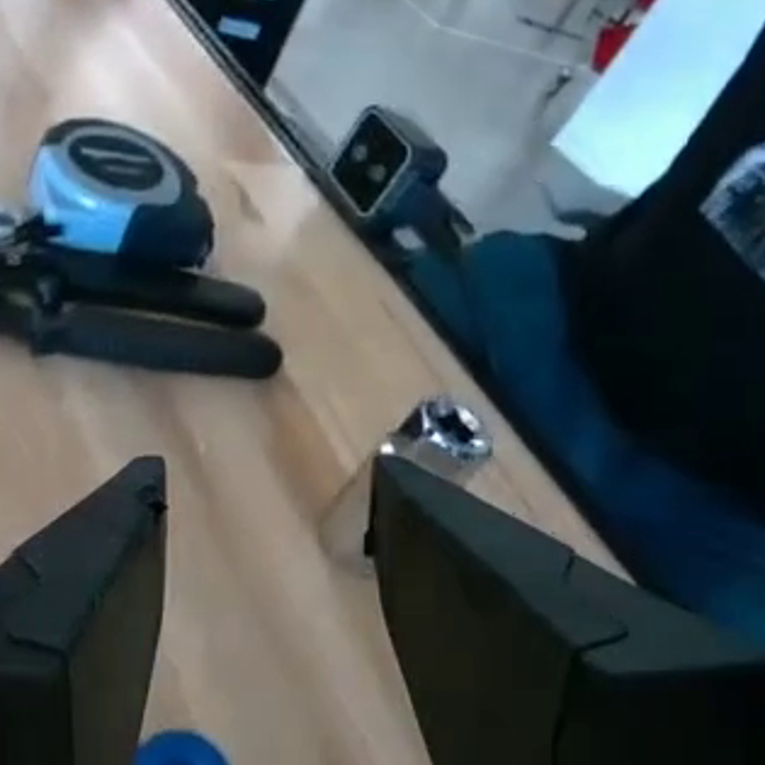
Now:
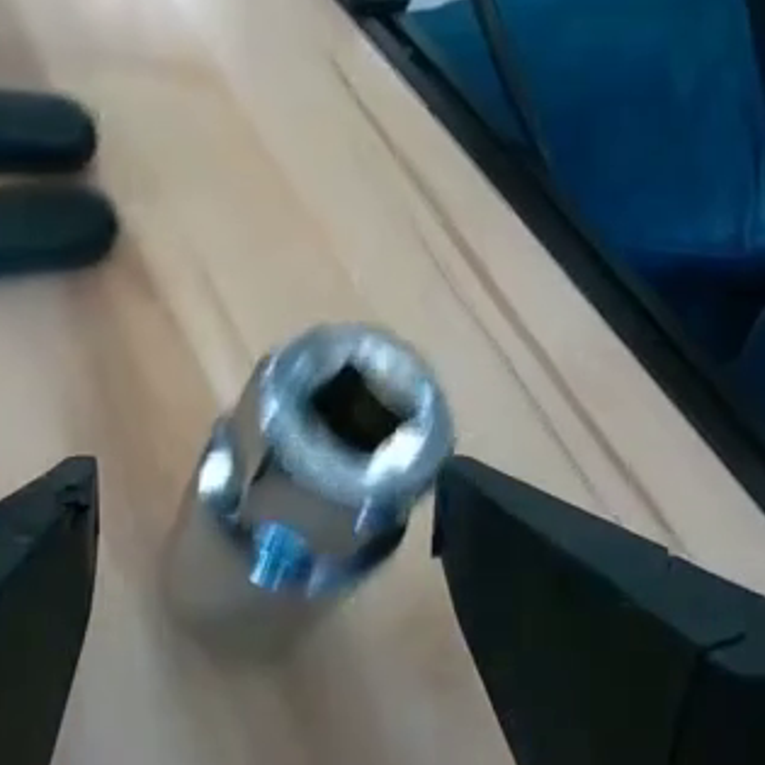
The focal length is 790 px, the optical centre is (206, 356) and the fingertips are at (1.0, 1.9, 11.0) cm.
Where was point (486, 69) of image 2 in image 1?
[462, 309]
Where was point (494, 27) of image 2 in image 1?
[467, 287]
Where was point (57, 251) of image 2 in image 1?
[254, 366]
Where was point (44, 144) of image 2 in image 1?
[240, 309]
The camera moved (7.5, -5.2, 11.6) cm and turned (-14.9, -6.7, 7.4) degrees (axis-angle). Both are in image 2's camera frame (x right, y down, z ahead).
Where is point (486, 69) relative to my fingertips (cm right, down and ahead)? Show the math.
Same point in image 1: (462, 309)
Lens distortion: small
Corrected for the turn = (462, 309) rotated by (14.9, 6.7, -7.4) degrees = (564, 44)
Parallax in x = 564 - 486 = 78 px
Pixels from centre = 564 - 206 = 358 px
Depth = (focal length · move right - pixels from centre · move ahead) / parallax = (790 · 7.5 - 358 · 11.6) / 78 = (5925 - 4152.8) / 78 = 1772.2 / 78 = 22.7 cm
Right of the camera = (x - centre x) · depth / focal length = (486 - 206) · 22.7 / 790 = 8.0 cm
Down from the camera = (y - centre y) · depth / focal length = (69 - 356) · 22.7 / 790 = -8.2 cm
Offset = (right, down, depth) - fingertips = (8.0, -8.2, 22.7) - (1.0, 1.9, 11.0) = (7.0, -10.1, 11.7) cm
Between the fingers? no
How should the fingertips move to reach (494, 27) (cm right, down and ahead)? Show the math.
Same point in image 1: (467, 287)
Lens distortion: small
Corrected for the turn = (467, 287) rotated by (14.9, 6.7, -7.4) degrees = (569, 17)
Parallax in x = 569 - 494 = 75 px
Pixels from centre = 569 - 206 = 363 px
Depth = (focal length · move right - pixels from centre · move ahead) / parallax = (790 · 7.5 - 363 · 11.6) / 75 = (5925 - 4210.8) / 75 = 1714.2 / 75 = 22.9 cm
Right of the camera = (x - centre x) · depth / focal length = (494 - 206) · 22.9 / 790 = 8.3 cm
Down from the camera = (y - centre y) · depth / focal length = (27 - 356) · 22.9 / 790 = -9.5 cm
Offset = (right, down, depth) - fingertips = (8.3, -9.5, 22.9) - (1.0, 1.9, 11.0) = (7.3, -11.4, 11.9) cm
Between the fingers? no
